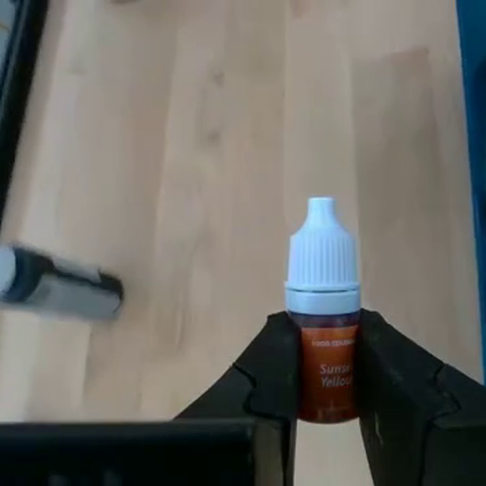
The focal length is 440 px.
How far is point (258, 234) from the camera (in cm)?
27.1
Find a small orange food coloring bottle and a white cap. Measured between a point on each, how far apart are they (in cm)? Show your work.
Small orange food coloring bottle: at (323, 354), depth ≈ 9.2 cm
White cap: at (323, 257), depth ≈ 9.4 cm
Gap in the image plane ≈ 2.0 cm
Depth gap = 9.4 − 9.2 = 0.2 cm
Straight-line distance = √(gap in the image plane² + depth gap²) = √(2.0² + 0.2²) = 2.0 cm
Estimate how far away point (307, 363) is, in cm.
9.2
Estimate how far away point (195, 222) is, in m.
0.29
